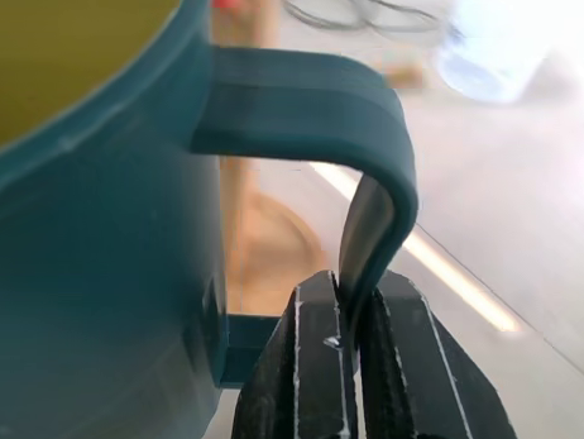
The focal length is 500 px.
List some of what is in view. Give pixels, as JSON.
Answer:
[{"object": "cable", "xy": [352, 5]}]

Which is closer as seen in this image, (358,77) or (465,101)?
(358,77)

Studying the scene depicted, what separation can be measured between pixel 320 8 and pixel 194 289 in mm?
502

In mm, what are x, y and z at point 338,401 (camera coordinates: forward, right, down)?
(61, 6, 23)

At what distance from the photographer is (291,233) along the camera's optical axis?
0.309 m

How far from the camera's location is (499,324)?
298 mm

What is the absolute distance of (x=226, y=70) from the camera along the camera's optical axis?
0.215 feet

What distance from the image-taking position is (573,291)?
1.056 ft

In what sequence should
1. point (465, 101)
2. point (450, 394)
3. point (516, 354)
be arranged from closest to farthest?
point (450, 394)
point (516, 354)
point (465, 101)

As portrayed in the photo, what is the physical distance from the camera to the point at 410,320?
0.071m

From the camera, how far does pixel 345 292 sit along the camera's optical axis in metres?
0.081

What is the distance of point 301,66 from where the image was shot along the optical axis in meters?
0.067

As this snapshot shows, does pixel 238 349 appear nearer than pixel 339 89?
No

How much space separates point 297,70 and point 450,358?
44 mm

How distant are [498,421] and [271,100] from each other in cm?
4.9

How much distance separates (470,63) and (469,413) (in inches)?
16.93

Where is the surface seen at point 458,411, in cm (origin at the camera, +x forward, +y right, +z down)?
(6.0, 2.0, 2.4)

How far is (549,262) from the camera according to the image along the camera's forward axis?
0.334m
